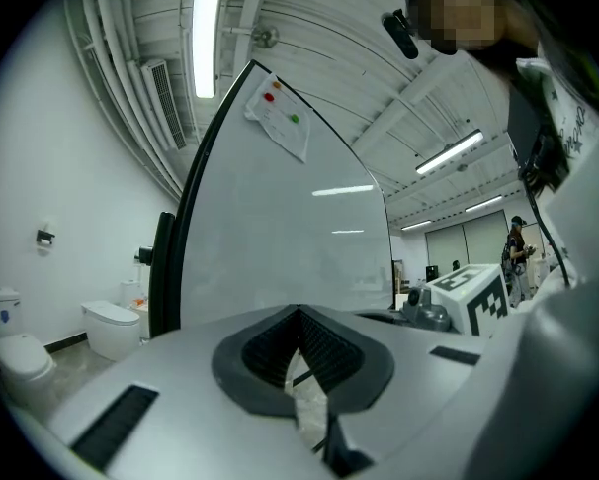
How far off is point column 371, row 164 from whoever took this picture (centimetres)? It's about 220 centimetres away.
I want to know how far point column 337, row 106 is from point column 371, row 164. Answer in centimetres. It comes to 118 centimetres.
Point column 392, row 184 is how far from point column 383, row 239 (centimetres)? Just about 253 centimetres.
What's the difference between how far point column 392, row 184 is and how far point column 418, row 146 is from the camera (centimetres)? 100 centimetres behind.
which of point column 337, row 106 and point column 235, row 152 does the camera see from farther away Point column 337, row 106 is the farther one.
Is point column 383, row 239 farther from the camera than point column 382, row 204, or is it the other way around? Point column 382, row 204.
